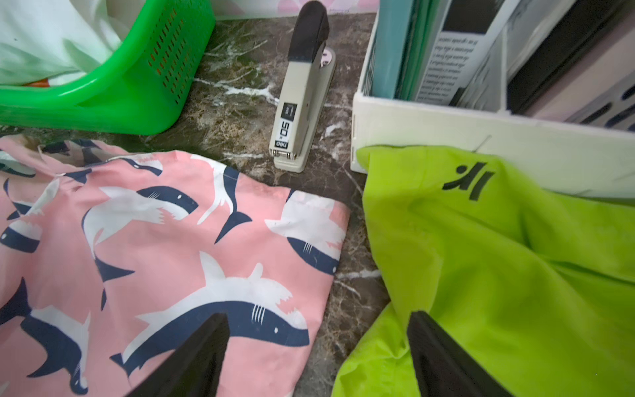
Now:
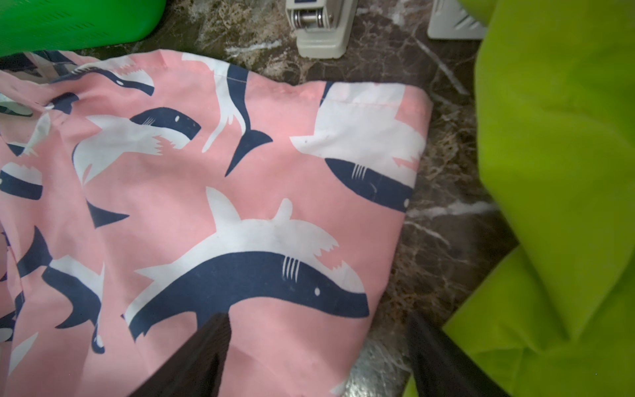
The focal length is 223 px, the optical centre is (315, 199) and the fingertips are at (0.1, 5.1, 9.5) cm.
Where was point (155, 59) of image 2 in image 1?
[170, 155]
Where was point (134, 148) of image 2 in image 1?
[141, 217]
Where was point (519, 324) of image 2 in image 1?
[387, 343]
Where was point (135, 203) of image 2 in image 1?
[141, 262]
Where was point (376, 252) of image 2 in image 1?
[315, 302]
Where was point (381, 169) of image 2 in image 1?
[320, 247]
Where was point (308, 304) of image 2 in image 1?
[268, 340]
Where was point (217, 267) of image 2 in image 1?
[202, 313]
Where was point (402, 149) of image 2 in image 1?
[332, 237]
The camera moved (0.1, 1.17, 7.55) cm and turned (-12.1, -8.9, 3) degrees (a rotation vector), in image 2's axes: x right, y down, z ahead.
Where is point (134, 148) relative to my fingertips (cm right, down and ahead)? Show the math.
In image 1: (141, 217)
Lens distortion: small
Without the rotation = (141, 217) rotated by (12.1, 8.9, -3) degrees = (191, 178)
Shift in x = 191 - 134 = 57 px
Pixels from centre = 191 - 315 = -124 px
Depth = (focal length * move right - pixels from centre * move ahead) / shift = (223 * 0.1 - (-124) * 7.55) / 57 = (22.3 - (-936.2)) / 57 = 958.5 / 57 = 16.8 cm
Right of the camera ~ -13.7 cm
Down from the camera ~ -3.6 cm
Offset = (right, down, depth) - fingertips = (-13.7, -3.6, 16.8) - (0.1, 5.1, 9.5) = (-13.8, -8.7, 7.3) cm
Between the fingers? no
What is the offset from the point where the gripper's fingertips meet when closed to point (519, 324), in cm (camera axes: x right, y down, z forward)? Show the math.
In image 1: (387, 343)
Lens distortion: small
Without the rotation = (387, 343) rotated by (12.1, 8.9, -3) degrees = (424, 286)
Shift in x = 424 - 519 = -95 px
Pixels from centre = 424 - 315 = 109 px
Depth = (focal length * move right - pixels from centre * move ahead) / shift = (223 * 0.1 - 109 * 7.55) / (-95) = (22.3 - 822.95) / (-95) = -800.65 / (-95) = 8.4 cm
Right of the camera ~ 7.8 cm
Down from the camera ~ 4.4 cm
Offset = (right, down, depth) - fingertips = (7.8, 4.4, 8.4) - (0.1, 5.1, 9.5) = (7.7, -0.7, -1.1) cm
Between the fingers? no
